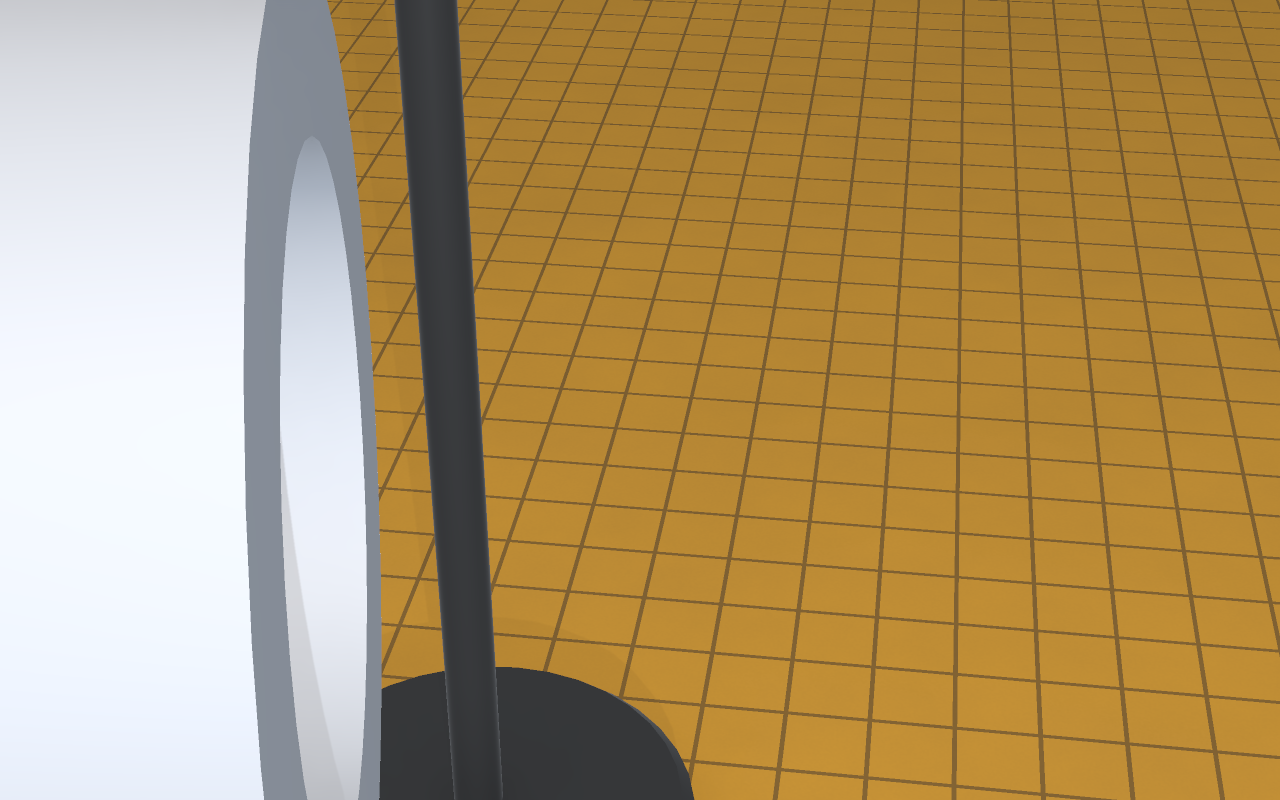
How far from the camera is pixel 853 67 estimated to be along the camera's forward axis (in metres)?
0.88

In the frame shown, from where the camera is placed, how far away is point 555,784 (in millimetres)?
463

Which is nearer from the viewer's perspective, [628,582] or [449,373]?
[449,373]

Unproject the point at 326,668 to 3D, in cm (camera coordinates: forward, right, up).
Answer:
(23.4, -3.8, -3.2)

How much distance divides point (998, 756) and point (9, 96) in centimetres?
38.0

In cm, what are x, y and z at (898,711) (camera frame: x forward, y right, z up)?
(50.6, 6.7, -8.1)

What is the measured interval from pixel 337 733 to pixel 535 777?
0.24 m

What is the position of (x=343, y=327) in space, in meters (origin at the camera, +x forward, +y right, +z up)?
(0.235, -0.036, 0.009)

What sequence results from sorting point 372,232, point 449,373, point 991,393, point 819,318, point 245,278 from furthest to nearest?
1. point 372,232
2. point 819,318
3. point 991,393
4. point 449,373
5. point 245,278

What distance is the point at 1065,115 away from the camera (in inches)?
32.91

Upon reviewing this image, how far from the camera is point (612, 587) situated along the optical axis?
0.55m

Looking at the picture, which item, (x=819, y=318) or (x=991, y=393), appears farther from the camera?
(x=819, y=318)

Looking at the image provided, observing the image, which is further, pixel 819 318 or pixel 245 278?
pixel 819 318

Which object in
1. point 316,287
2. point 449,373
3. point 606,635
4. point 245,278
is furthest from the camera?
point 606,635

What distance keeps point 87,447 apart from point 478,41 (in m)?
0.79

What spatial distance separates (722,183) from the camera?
2.559 ft

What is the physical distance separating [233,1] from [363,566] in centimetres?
9.1

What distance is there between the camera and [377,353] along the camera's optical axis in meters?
0.67

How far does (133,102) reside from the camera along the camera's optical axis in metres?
0.16

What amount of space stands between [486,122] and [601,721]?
407 millimetres

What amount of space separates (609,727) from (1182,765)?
144 millimetres

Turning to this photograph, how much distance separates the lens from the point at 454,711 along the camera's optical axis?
440 mm

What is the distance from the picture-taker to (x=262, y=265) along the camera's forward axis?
159 mm
